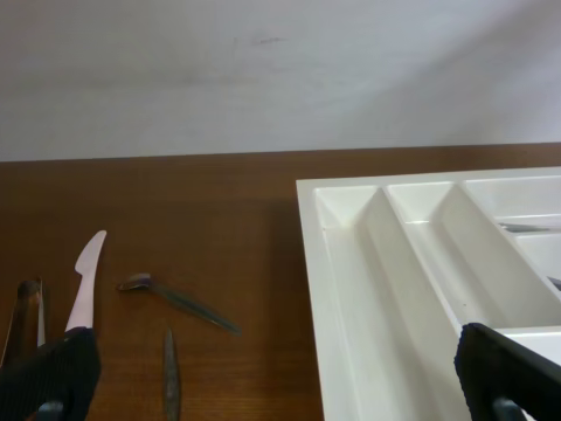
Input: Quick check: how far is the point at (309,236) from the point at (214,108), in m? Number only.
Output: 0.331
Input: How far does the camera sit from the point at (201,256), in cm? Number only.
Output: 39.4
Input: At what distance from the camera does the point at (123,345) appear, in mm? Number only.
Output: 305
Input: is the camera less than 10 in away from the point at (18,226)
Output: No
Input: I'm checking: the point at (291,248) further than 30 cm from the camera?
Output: Yes
